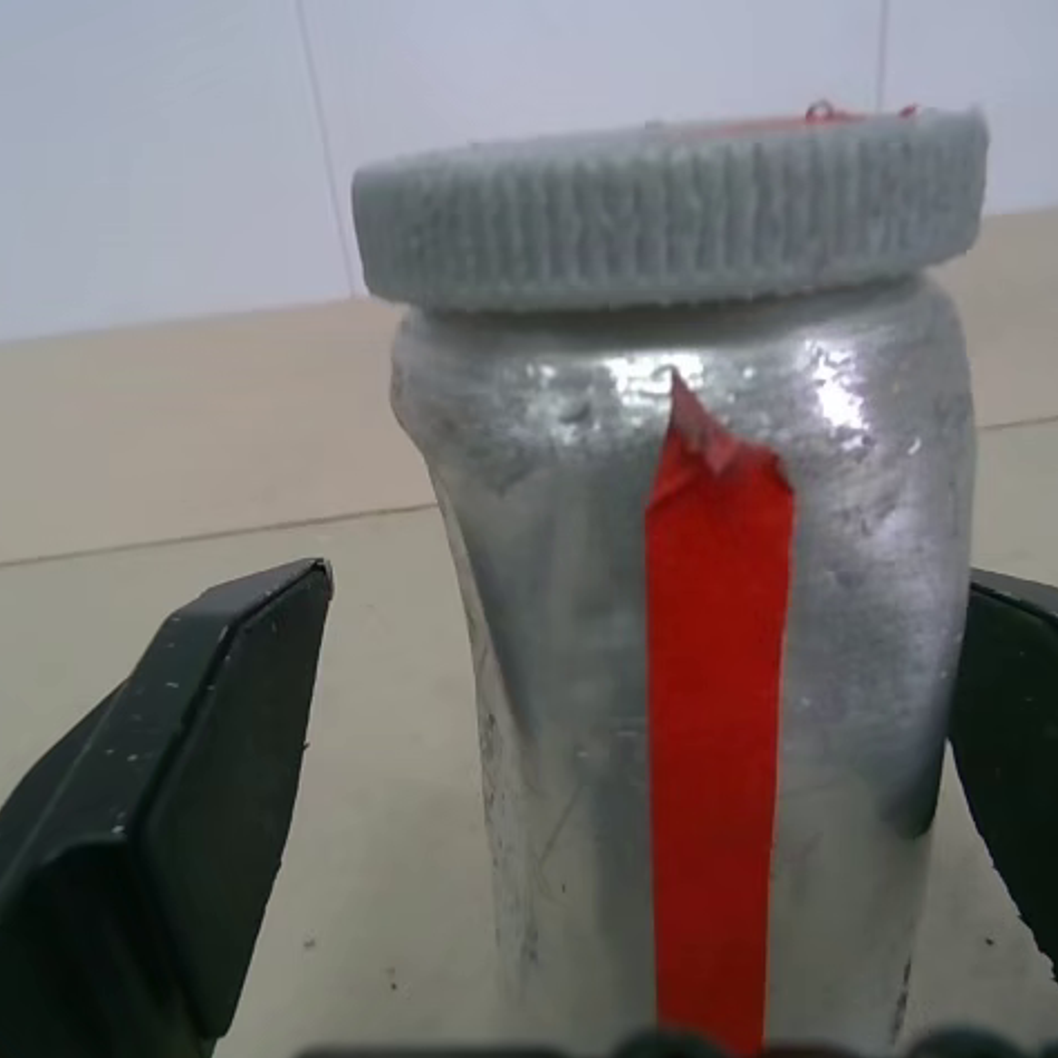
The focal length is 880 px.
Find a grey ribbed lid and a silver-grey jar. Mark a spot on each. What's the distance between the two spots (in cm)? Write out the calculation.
Grey ribbed lid: pixel (744, 210), depth ≈ 5.3 cm
Silver-grey jar: pixel (818, 344), depth ≈ 5.8 cm
Offset across the image ≈ 0.9 cm
Depth offset = 5.8 - 5.3 = 0.5 cm
Total distance = sqrt(offset across the image^2 + depth offset^2) = sqrt(0.9^2 + 0.5^2) = 1.0 cm
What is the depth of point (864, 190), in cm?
5.4
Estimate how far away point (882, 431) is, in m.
0.061
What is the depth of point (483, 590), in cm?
6.7
